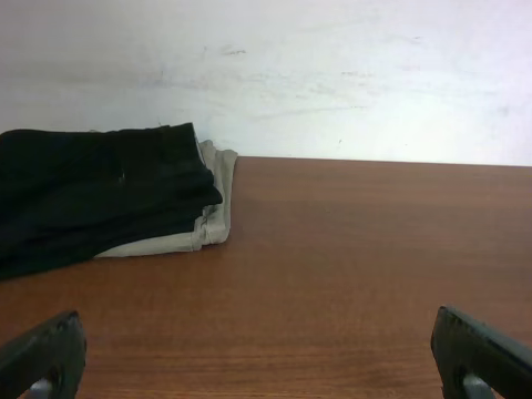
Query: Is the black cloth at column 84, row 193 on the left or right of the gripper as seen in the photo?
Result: Left.
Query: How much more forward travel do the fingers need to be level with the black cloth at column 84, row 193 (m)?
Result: 0.293 m.
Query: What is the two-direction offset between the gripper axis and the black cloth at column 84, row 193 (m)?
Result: 0.199 m left, then 0.098 m down.
